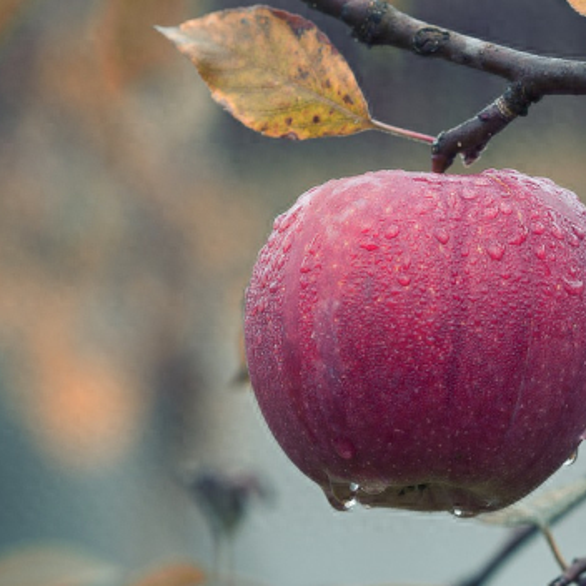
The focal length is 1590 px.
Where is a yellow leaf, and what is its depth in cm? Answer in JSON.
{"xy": [273, 72], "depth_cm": 34.4}
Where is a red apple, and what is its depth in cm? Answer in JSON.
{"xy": [435, 337], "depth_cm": 31.6}
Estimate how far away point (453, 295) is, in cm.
31.7
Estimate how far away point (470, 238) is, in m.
0.321
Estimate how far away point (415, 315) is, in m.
0.317
